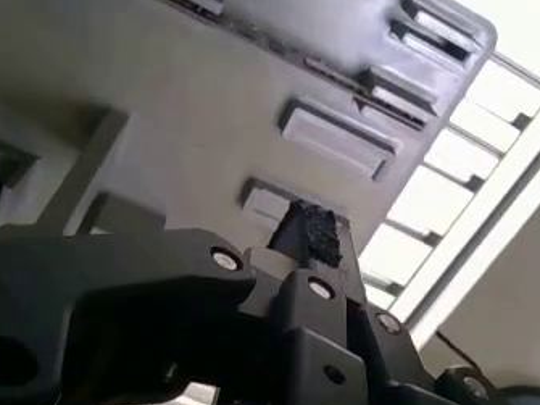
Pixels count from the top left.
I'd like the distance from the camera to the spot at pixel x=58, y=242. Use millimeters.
93 millimeters
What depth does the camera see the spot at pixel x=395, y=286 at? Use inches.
14.9 inches
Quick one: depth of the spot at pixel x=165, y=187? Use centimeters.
34.0 centimeters
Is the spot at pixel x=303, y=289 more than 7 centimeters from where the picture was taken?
yes
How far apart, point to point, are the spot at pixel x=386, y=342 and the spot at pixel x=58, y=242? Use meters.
0.058 meters
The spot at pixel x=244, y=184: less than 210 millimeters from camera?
no
